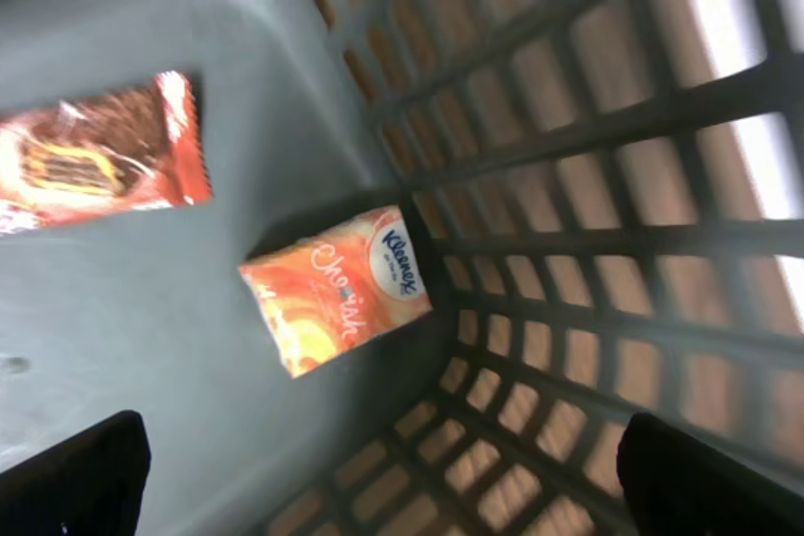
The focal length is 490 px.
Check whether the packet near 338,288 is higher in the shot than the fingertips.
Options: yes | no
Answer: yes
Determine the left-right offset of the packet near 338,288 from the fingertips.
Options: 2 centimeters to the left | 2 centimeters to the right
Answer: 2 centimeters to the left
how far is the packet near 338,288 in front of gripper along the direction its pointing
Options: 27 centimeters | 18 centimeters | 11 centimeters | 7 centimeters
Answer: 11 centimeters
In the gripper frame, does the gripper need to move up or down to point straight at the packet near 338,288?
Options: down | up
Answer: down
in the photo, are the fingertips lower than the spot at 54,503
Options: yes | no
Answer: no
